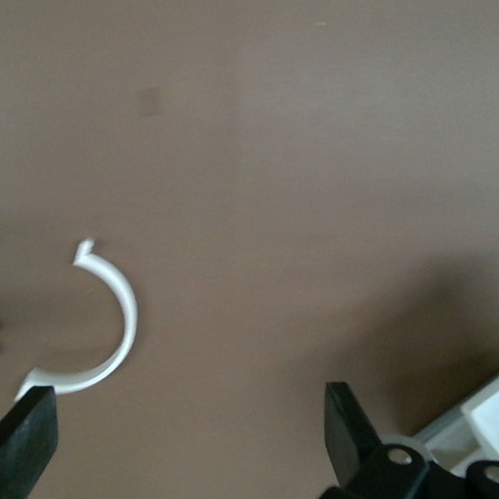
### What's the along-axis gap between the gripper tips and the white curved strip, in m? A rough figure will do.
0.35

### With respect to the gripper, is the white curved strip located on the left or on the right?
left

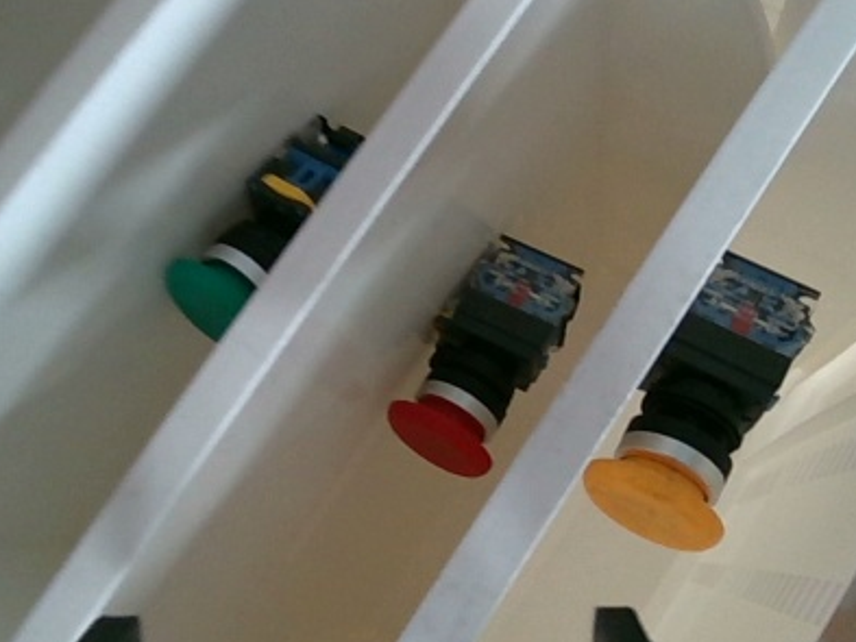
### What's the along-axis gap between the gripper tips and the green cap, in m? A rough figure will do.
0.08

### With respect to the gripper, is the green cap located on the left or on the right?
left

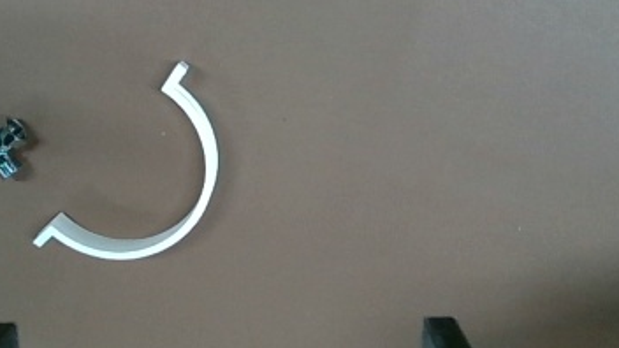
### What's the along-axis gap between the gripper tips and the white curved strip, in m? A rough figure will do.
0.39

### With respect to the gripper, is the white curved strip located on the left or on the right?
left

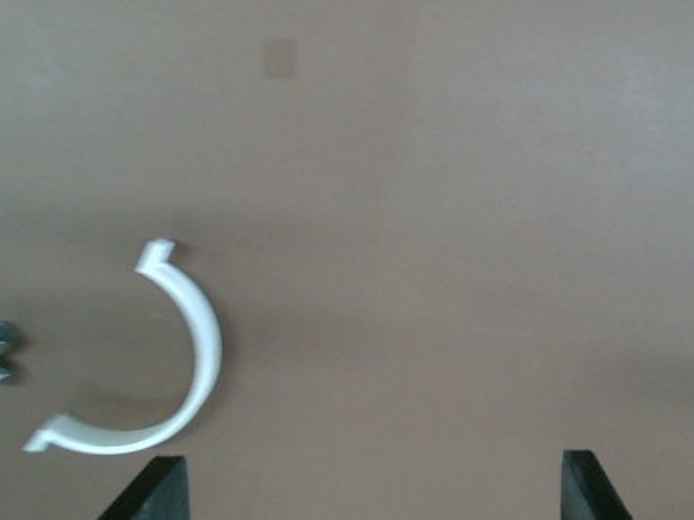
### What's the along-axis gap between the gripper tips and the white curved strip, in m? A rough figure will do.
0.32

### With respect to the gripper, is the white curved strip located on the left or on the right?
left

